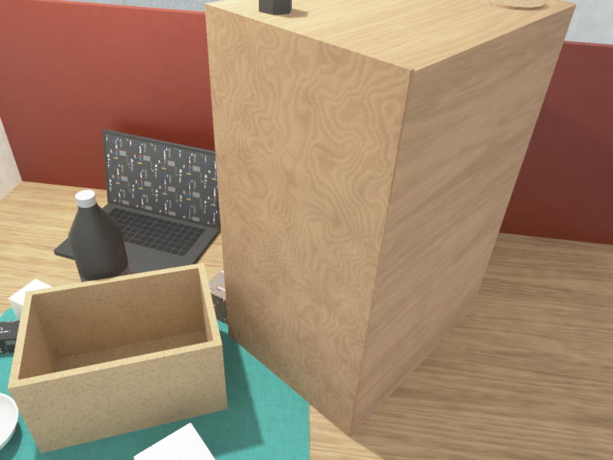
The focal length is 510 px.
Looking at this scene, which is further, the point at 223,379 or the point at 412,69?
the point at 223,379

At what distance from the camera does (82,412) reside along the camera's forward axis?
78.3 centimetres

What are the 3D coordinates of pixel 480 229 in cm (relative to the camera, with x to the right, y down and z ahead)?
(30.1, -0.1, 88.1)

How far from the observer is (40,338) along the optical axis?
2.832 feet

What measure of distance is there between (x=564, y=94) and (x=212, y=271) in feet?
2.88

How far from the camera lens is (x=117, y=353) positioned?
97.0cm

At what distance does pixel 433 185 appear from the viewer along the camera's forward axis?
0.64m

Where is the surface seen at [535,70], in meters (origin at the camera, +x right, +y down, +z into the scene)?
(0.331, -0.229, 0.732)

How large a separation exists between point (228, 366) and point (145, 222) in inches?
19.88

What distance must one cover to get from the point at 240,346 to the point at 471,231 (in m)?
0.49

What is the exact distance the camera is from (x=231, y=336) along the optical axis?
1.01 m

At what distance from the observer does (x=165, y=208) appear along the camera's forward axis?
4.288ft

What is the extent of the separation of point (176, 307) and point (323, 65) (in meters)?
0.59

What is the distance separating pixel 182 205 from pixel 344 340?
2.274ft

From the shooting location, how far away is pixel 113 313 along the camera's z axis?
93.0cm

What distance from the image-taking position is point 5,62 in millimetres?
1231

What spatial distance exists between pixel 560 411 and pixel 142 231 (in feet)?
3.24

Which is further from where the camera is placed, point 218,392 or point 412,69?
point 218,392

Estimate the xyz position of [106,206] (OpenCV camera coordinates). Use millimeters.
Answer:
(-528, -62, 1342)

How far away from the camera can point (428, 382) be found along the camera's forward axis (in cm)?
95.5
